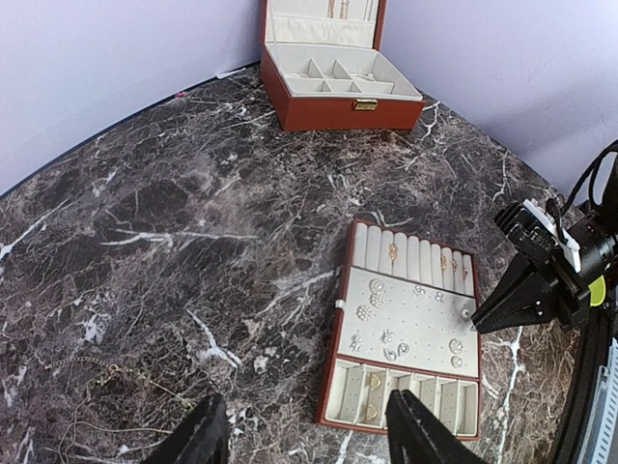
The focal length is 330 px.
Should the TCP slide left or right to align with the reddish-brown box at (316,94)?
right

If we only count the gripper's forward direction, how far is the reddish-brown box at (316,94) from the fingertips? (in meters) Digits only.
0.399

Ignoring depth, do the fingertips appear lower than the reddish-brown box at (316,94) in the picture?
yes

